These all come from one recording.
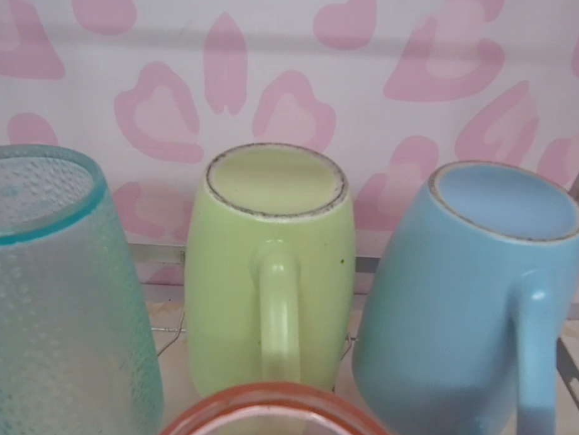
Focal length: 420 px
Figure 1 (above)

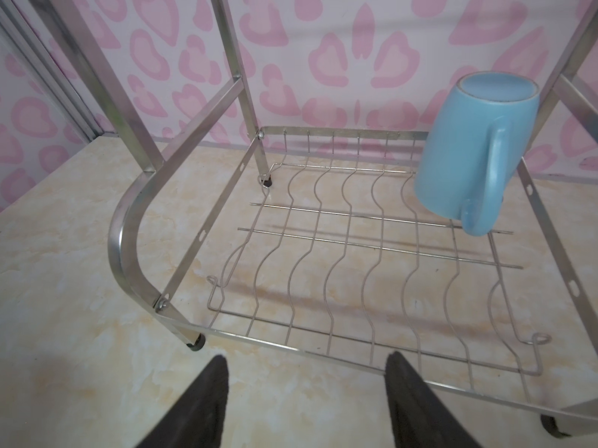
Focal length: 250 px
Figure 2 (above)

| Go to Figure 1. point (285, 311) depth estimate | 14.4 cm |
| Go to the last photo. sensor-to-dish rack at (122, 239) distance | 16.5 cm |
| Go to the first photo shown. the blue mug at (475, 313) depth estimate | 15.4 cm |
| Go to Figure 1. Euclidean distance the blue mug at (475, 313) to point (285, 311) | 6.9 cm |
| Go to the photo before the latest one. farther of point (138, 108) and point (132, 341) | point (138, 108) |
